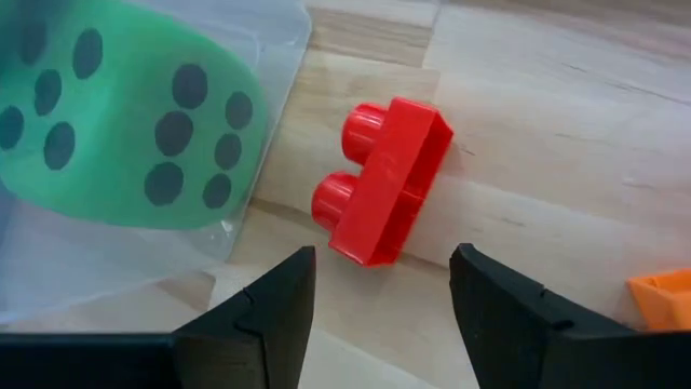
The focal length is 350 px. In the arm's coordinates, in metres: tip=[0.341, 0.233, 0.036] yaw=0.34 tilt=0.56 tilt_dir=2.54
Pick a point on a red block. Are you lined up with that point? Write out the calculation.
Red block: at (383, 177)
Where the gripper would land: (410, 250)
Gap right in the image ≈ -0.004 m
Gap up in the image ≈ 0.028 m
Image right, in the arm's axes = (cos(yaw), sin(yaw)) = (cos(0.34), sin(0.34)) = (0.943, 0.333)
Image up, in the arm's axes = (-sin(yaw), cos(yaw)) = (-0.333, 0.943)
Move = gap right × image right + gap up × image up = -0.004 × (0.943, 0.333) + 0.028 × (-0.333, 0.943) = (-0.013, 0.025) m
New position = tip + move = (0.341, 0.233) + (-0.013, 0.025) = (0.328, 0.258) m
Distance to move = √((-0.013)² + 0.025²) = 0.028 m
Lined up (within 0.02 m)? 0.028 ≥ 0.02, so no
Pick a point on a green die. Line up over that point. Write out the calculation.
Green die: at (119, 119)
Where the gripper would land: (410, 250)
Gap right in the image ≈ -0.079 m
Gap up in the image ≈ 0.045 m
Image right, in the arm's axes = (cos(yaw), sin(yaw)) = (cos(0.34), sin(0.34)) = (0.943, 0.333)
Image up, in the arm's axes = (-sin(yaw), cos(yaw)) = (-0.333, 0.943)
Move = gap right × image right + gap up × image up = -0.079 × (0.943, 0.333) + 0.045 × (-0.333, 0.943) = (-0.089, 0.016) m
New position = tip + move = (0.341, 0.233) + (-0.089, 0.016) = (0.252, 0.249) m
Distance to move = √((-0.089)² + 0.016²) = 0.090 m
Lined up before the move (within 0.02 m)? 0.090 ≥ 0.02, so no
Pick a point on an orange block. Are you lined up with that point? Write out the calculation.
Orange block: at (661, 297)
Where the gripper would land: (410, 250)
Gap right in the image ≈ 0.080 m
Gap up in the image ≈ -0.013 m
Image right, in the arm's axes = (cos(yaw), sin(yaw)) = (cos(0.34), sin(0.34)) = (0.943, 0.333)
Image up, in the arm's axes = (-sin(yaw), cos(yaw)) = (-0.333, 0.943)
Move = gap right × image right + gap up × image up = 0.080 × (0.943, 0.333) + (-0.013) × (-0.333, 0.943) = (0.080, 0.014) m
New position = tip + move = (0.341, 0.233) + (0.080, 0.014) = (0.421, 0.247) m
Distance to move = √(0.080² + 0.014²) = 0.081 m
Lined up (within 0.02 m)? 0.081 ≥ 0.02, so no
